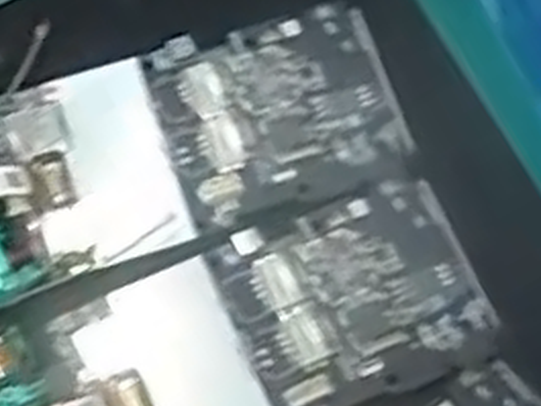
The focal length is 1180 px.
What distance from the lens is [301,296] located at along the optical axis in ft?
1.24

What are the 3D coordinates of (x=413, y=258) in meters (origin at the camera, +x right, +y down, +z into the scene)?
(0.046, 0.018, 0.384)

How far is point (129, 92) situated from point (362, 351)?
11.6 centimetres

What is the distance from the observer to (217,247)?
0.38 m

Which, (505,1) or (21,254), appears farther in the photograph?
(505,1)

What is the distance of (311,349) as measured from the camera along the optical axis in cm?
37.1

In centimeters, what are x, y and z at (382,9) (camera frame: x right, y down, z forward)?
(4.5, -7.8, 48.5)

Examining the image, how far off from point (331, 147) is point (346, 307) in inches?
2.14

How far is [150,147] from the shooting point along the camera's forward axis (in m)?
0.39

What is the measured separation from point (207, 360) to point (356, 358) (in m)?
0.05

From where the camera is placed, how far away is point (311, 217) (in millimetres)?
387

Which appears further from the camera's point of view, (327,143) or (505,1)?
(505,1)

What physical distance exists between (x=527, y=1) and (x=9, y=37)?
7.12 inches

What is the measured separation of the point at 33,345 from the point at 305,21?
0.14 metres

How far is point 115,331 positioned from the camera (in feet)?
1.21

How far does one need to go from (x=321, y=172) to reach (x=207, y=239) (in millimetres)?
44

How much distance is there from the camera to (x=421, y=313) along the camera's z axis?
0.38 metres

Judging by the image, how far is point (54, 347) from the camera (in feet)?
1.20

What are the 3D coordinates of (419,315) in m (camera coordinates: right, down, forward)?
(0.047, 0.036, 0.377)

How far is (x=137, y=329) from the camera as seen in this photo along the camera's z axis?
1.219 ft

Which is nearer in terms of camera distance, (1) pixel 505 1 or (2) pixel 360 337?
(2) pixel 360 337
